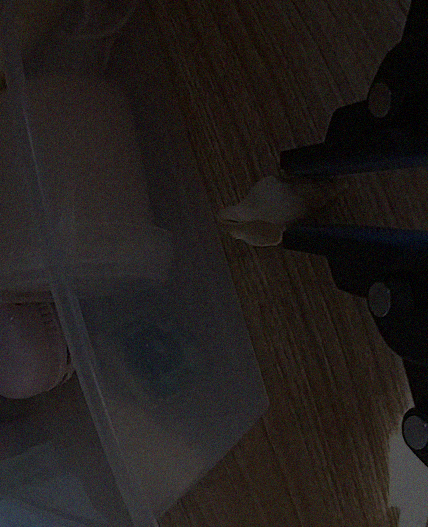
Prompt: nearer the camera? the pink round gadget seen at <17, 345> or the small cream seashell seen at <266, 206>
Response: small cream seashell

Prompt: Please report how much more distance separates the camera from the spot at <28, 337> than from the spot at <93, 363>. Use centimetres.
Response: 8.5

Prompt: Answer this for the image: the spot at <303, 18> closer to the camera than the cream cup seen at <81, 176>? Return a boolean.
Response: False

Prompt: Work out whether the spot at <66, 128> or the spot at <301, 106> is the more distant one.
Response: spot at <301, 106>

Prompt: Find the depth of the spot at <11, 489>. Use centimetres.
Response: 12.6

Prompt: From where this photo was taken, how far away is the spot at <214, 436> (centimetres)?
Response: 12.0

